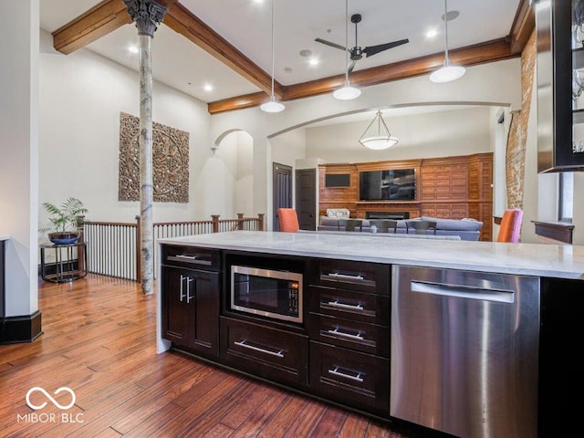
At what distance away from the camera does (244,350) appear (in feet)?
6.38

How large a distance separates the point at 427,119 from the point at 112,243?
904 centimetres

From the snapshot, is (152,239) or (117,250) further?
(117,250)

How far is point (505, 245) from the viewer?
199 centimetres

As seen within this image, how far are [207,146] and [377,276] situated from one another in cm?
700

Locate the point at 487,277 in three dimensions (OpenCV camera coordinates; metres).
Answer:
(0.88, 0.26, 1.30)

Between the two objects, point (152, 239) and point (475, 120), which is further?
point (475, 120)

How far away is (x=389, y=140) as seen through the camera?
745 centimetres

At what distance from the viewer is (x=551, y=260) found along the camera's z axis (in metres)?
1.41

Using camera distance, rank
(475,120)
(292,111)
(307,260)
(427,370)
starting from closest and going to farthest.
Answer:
(427,370) < (307,260) < (292,111) < (475,120)

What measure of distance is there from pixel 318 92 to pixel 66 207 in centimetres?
516

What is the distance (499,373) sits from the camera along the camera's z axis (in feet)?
4.23

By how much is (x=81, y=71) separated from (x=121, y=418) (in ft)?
18.5

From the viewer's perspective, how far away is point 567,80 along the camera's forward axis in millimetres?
1371

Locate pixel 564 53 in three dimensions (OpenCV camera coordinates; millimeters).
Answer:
(1289, -784, 1369)

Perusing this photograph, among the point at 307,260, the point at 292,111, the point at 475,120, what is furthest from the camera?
the point at 475,120

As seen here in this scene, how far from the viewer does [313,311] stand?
1.71 m

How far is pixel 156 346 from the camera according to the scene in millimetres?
2414

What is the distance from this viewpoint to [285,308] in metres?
1.84

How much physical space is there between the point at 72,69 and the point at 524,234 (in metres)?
7.68

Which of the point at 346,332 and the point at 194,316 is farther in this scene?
the point at 194,316

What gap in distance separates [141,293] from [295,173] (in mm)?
6785

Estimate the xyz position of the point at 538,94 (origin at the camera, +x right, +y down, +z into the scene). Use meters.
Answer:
(1.33, -0.67, 1.56)
